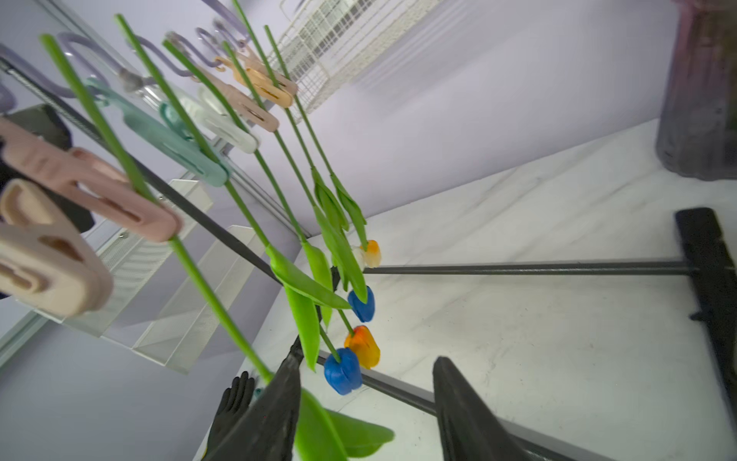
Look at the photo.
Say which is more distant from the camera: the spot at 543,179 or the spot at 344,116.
It's the spot at 344,116.
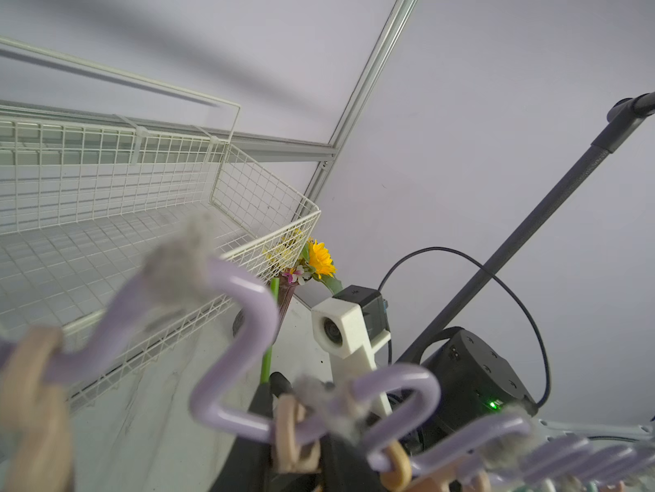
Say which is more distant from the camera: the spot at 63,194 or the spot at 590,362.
It's the spot at 590,362.
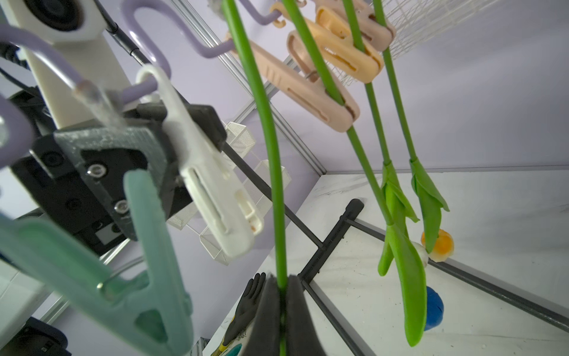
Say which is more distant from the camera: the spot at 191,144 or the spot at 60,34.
It's the spot at 60,34.
